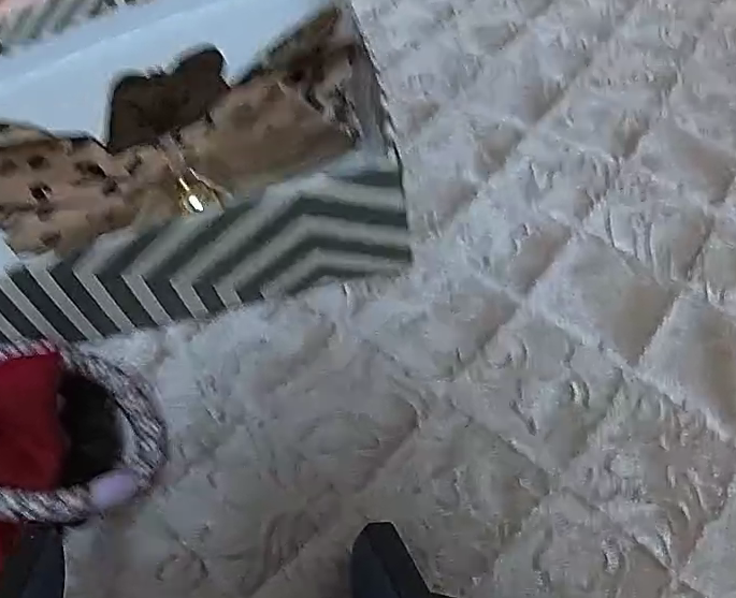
Quick sanity check: the quilt at (676, 362) more than 300 mm out from the camera?
No.
Camera-to-point at (477, 490) range? (in mm)
135 mm.
Estimate the distance between the camera and the leopard-print bow at (85, 179). (in mm)
193 mm.
What's the spatial distance between the leopard-print bow at (85, 179) and the quilt at (676, 362)? (in mm)
177 mm.
Depth to the striped box at (192, 265), please. (in mm)
165 mm.
